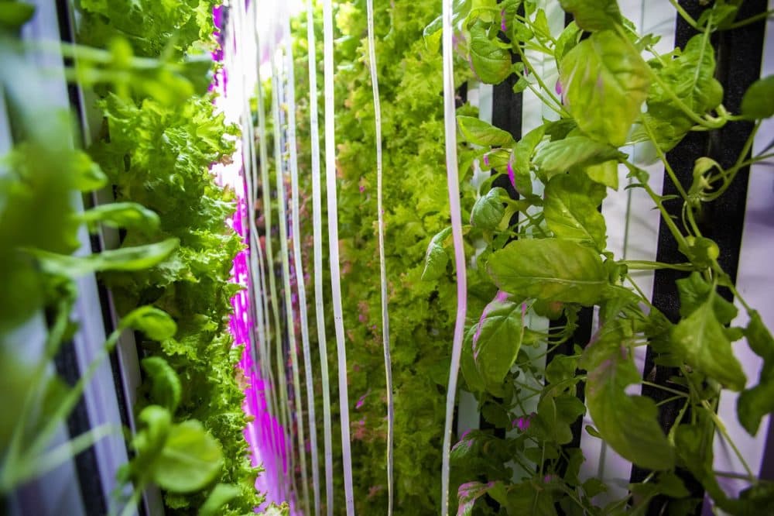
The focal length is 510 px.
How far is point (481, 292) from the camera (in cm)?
153.9
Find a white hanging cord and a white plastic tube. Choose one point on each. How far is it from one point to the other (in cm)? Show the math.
White hanging cord: pixel (288, 307), depth ~ 200.1 cm
White plastic tube: pixel (273, 287), depth ~ 215.8 cm
Gap in the image plane ~ 11.7 cm
Depth gap = 215.8 - 200.1 = 15.7 cm
Total distance = sqrt(gap in the image plane**2 + depth gap**2) = sqrt(11.7**2 + 15.7**2) = 19.6 cm
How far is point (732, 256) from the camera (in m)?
1.19
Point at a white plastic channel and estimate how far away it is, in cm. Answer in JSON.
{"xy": [300, 281], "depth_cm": 174.7}
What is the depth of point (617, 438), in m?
0.94
